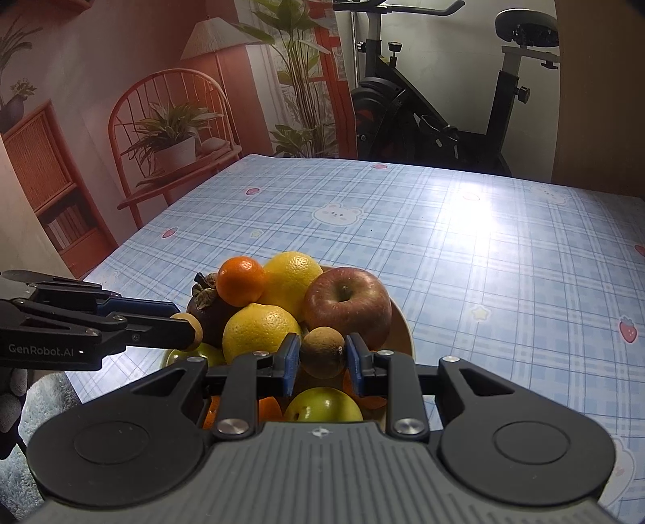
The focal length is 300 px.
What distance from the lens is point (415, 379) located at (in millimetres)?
78

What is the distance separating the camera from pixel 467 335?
0.214 meters

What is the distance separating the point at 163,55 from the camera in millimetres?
643

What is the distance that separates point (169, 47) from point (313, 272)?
89.6cm

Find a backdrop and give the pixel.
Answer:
(81,81)

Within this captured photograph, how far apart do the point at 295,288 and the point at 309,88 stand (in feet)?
3.296

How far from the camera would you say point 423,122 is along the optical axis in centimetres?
78.7

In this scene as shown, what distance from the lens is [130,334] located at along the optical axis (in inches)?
5.29

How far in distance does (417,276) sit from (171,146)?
864 mm

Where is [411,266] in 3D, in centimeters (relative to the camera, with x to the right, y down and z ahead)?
(8.9, -0.1, 28.8)

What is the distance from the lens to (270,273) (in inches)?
9.17

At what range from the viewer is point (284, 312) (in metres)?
0.201

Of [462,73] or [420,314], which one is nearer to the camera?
[420,314]

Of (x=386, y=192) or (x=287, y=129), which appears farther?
(x=287, y=129)

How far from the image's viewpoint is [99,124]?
0.634 m

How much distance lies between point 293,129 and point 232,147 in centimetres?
23.8

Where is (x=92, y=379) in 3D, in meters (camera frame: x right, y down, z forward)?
(-0.248, 0.121, 0.240)

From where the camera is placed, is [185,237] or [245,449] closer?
[245,449]
